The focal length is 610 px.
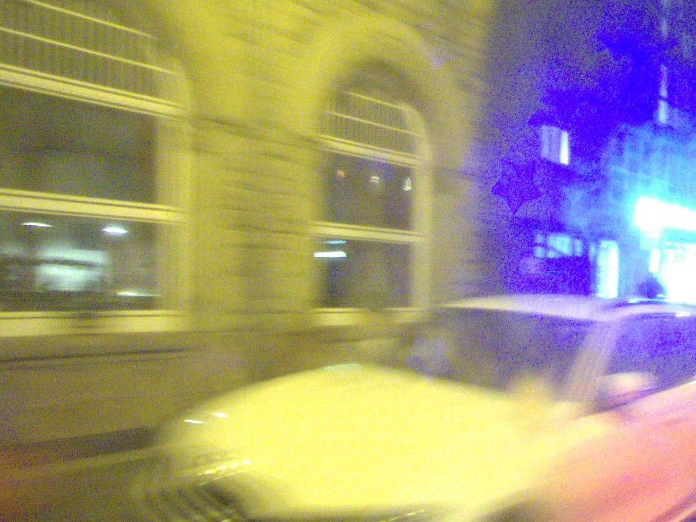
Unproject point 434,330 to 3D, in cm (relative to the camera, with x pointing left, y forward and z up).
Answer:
(-59, 412, -46)

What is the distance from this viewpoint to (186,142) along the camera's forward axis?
225 inches

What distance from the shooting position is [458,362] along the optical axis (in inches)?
173

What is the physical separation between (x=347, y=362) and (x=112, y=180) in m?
3.01

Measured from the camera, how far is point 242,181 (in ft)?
19.2

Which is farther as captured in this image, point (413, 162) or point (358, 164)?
point (358, 164)

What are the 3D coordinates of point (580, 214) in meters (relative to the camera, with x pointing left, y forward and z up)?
(-7.22, 19.03, 1.39)

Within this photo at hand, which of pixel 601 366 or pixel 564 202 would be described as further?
pixel 564 202

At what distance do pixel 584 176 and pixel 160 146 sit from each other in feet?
53.1

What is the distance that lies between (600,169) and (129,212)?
17.1 meters

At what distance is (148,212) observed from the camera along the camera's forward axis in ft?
18.5

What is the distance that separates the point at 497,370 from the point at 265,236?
8.61 ft

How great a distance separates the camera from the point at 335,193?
10498mm

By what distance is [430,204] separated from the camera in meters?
7.83

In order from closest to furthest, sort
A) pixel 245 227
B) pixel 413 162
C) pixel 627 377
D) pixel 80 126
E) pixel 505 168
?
pixel 627 377, pixel 80 126, pixel 245 227, pixel 413 162, pixel 505 168

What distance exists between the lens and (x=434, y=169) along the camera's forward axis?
782 centimetres

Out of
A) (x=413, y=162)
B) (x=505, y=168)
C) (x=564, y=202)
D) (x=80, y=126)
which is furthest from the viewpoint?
(x=564, y=202)

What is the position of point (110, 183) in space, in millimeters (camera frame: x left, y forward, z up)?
(2059, 5380, 642)

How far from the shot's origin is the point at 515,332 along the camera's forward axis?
4029mm

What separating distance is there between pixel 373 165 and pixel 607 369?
5640mm

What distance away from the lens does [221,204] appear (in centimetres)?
571

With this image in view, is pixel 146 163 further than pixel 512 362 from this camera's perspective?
Yes

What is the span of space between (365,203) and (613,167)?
42.0 ft
